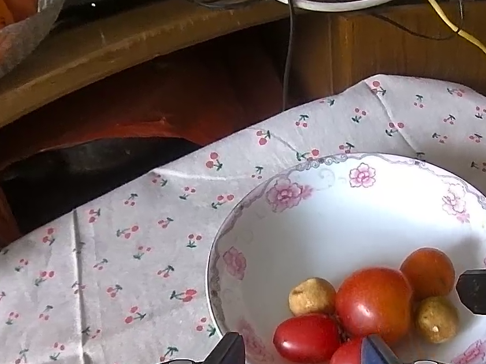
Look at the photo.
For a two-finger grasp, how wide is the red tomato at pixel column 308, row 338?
About 0.034 m, judging by the image.
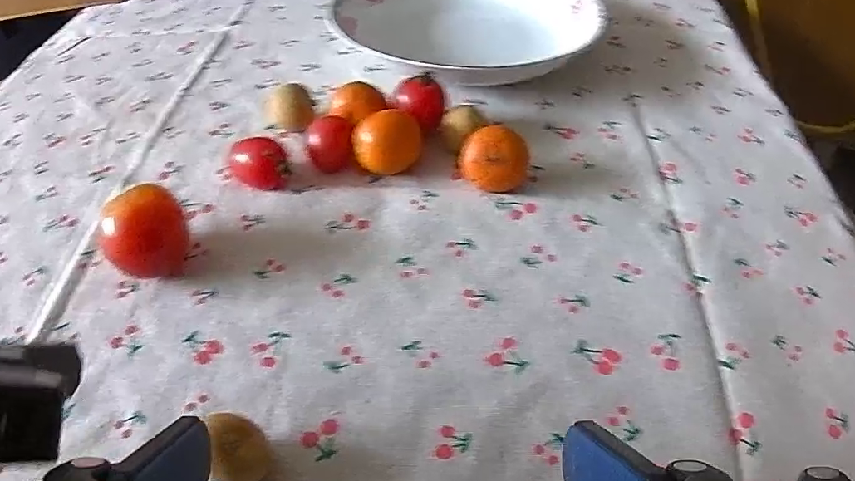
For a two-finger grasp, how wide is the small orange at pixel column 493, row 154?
About 0.032 m, judging by the image.
